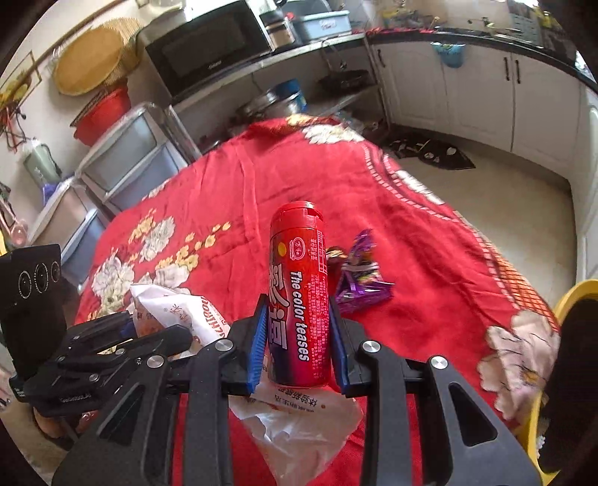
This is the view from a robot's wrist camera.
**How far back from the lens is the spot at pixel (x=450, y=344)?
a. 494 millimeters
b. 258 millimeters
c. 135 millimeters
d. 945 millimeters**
c

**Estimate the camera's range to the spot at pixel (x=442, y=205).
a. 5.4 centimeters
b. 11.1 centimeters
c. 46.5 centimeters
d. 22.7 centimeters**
d

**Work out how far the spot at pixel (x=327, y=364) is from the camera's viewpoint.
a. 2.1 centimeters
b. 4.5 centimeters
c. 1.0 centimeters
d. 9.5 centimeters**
d

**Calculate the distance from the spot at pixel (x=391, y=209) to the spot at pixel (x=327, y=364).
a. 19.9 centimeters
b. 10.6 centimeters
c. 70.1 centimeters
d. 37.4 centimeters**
a

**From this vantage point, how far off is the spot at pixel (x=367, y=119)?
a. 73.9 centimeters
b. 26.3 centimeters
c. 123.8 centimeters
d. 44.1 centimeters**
c

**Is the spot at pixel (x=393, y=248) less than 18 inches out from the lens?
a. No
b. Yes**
b

